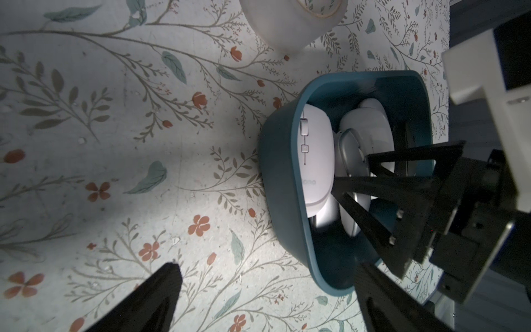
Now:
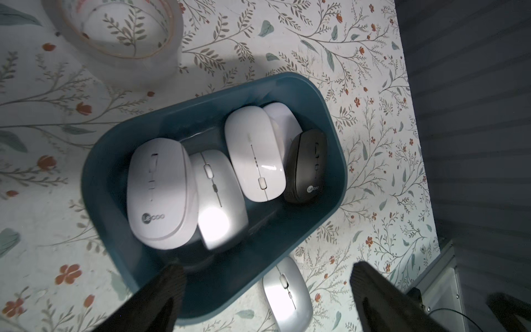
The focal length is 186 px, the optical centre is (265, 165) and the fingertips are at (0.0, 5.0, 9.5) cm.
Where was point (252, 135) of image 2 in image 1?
[373, 129]
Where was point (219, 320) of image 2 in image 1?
[303, 302]
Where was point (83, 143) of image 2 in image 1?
[231, 89]
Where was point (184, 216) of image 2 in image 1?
[329, 189]
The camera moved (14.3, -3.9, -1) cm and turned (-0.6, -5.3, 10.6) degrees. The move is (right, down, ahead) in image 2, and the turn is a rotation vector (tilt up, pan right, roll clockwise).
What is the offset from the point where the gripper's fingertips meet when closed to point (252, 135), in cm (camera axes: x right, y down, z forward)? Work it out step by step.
In image 1: (373, 129)
Lens distortion: small
With the camera's turn undone = (373, 129) rotated by (0.6, 5.3, -10.6) degrees = (388, 103)
Shift in x = 388 - 252 = 136 px
Pixels from centre = 388 - 265 = 123 px
Depth = (focal length * move right - pixels from centre * move ahead) / shift = (186 * 14.3 - 123 * (-1)) / 136 = (2659.8 - (-123)) / 136 = 2782.8 / 136 = 20.5 cm
Right of the camera: about -1.4 cm
Down from the camera: about -3.0 cm
From the fingertips = (right, down, depth) - fingertips = (-1.4, -3.0, 20.5) - (0.0, 5.0, 9.5) = (-1.4, -8.0, 11.0) cm
Would the fingertips close on that exact spot? no
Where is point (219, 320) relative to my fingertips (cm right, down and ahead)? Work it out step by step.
In image 1: (303, 302)
Lens distortion: small
With the camera's turn undone = (303, 302) rotated by (0.6, 5.3, -10.6) degrees = (346, 292)
Shift in x = 346 - 219 = 127 px
Pixels from centre = 346 - 265 = 81 px
Depth = (focal length * move right - pixels from centre * move ahead) / shift = (186 * 14.3 - 81 * (-1)) / 127 = (2659.8 - (-81)) / 127 = 2740.8 / 127 = 21.6 cm
Right of the camera: about -5.3 cm
Down from the camera: about 16.9 cm
From the fingertips = (right, down, depth) - fingertips = (-5.3, 16.9, 21.6) - (0.0, 5.0, 9.5) = (-5.3, 11.9, 12.1) cm
Would the fingertips close on that exact spot? no
